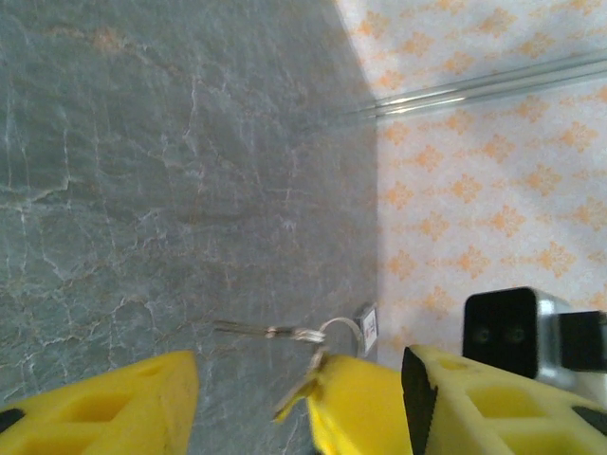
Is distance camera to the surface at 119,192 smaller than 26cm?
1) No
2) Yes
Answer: 2) Yes
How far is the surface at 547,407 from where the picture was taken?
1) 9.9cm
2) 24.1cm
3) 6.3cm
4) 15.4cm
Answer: 3) 6.3cm
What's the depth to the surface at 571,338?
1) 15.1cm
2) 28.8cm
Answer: 1) 15.1cm
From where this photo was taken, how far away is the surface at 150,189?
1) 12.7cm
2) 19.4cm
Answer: 2) 19.4cm
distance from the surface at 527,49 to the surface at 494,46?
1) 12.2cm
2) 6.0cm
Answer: 2) 6.0cm
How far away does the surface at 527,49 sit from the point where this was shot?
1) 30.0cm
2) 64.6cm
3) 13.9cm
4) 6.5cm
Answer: 2) 64.6cm
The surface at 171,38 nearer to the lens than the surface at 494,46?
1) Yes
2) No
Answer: 1) Yes
